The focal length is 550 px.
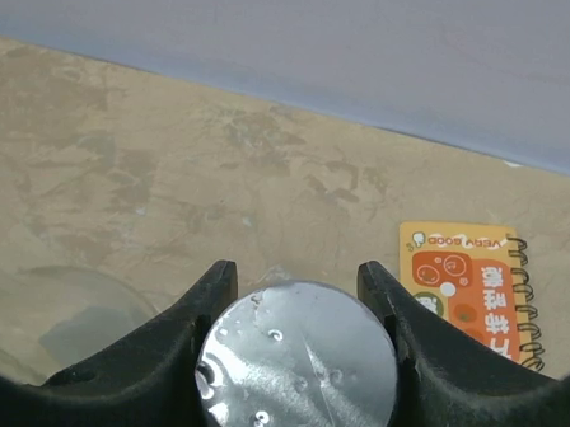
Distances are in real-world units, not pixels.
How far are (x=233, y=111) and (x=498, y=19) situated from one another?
20.6 cm

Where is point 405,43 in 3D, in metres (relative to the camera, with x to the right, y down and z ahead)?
(0.079, -0.111, 0.361)

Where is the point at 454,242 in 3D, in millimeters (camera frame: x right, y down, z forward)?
(114, 19, 367)

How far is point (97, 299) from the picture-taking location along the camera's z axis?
14.21 inches

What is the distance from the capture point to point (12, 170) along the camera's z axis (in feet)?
1.36

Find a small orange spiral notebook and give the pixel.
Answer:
(467, 284)

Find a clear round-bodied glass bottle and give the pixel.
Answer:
[295,379]

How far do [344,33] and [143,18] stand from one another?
15.8 centimetres

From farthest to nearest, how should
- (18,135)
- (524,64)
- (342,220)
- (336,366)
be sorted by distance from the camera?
(18,135), (342,220), (524,64), (336,366)

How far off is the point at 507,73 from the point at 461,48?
1.36 inches

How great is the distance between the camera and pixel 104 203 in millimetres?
399

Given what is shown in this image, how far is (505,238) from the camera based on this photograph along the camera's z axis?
0.37 m

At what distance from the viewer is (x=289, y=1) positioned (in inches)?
14.30

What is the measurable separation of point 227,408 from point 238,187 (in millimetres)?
321

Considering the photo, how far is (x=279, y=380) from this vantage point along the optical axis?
8.8 centimetres

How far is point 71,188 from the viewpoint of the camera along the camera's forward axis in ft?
1.33

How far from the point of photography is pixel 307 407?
8.6 centimetres

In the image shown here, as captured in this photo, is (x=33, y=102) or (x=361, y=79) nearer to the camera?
(x=361, y=79)
